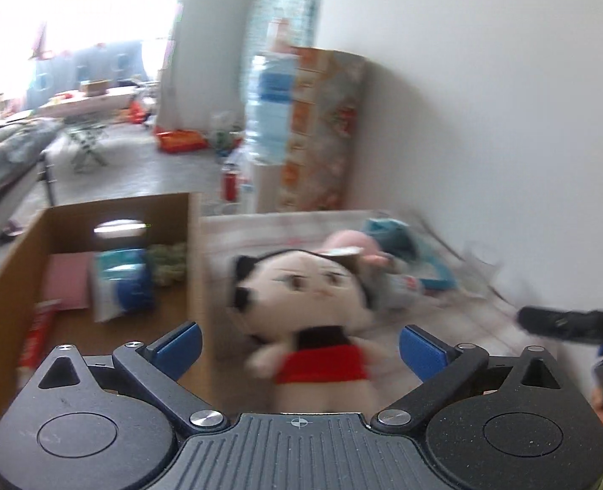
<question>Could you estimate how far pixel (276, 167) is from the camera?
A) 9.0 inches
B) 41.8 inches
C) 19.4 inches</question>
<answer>B)</answer>
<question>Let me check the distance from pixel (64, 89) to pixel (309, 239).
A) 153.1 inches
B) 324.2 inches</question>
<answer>A)</answer>
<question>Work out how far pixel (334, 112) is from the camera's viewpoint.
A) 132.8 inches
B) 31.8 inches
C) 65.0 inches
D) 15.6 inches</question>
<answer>B)</answer>
